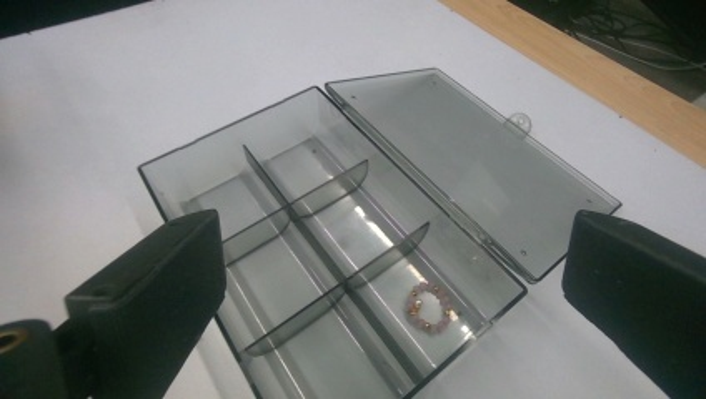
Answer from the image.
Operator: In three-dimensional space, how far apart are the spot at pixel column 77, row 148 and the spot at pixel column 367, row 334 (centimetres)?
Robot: 25.7 centimeters.
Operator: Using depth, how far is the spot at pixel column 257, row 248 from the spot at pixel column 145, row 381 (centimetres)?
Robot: 16.6 centimeters.
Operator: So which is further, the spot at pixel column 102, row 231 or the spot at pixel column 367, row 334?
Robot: The spot at pixel column 102, row 231.
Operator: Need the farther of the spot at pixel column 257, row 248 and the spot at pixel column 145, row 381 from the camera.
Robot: The spot at pixel column 257, row 248.
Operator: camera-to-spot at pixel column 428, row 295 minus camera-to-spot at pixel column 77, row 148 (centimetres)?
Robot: -6.4 centimeters.
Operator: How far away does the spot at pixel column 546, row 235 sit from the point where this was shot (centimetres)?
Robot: 23.5 centimeters.
